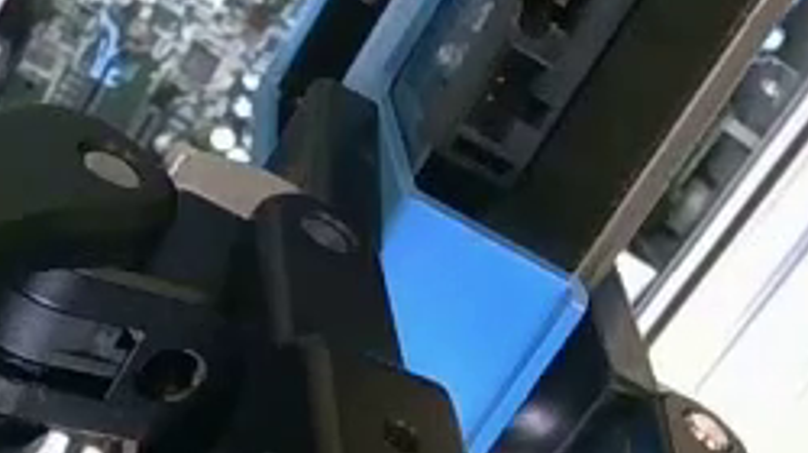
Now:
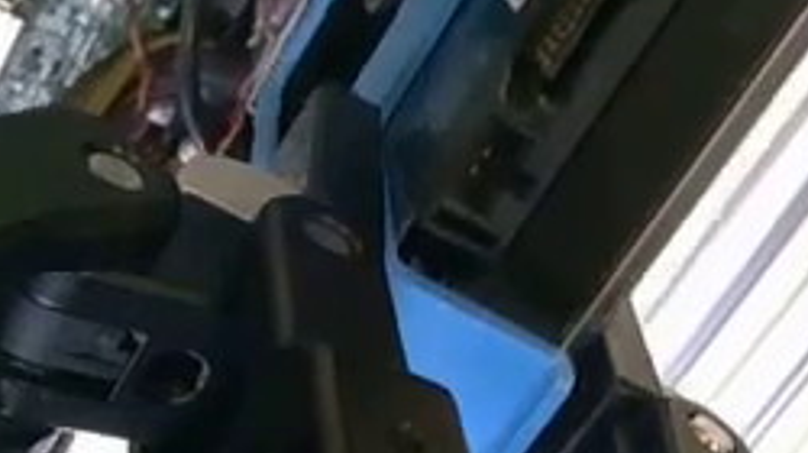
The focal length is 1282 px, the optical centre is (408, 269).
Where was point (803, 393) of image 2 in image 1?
out of view
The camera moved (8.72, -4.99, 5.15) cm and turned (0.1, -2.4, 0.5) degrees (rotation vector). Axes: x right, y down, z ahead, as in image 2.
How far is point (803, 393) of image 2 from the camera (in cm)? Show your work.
In image 1: out of view, so can't triangulate
Estimated depth ≈ 46.0 cm
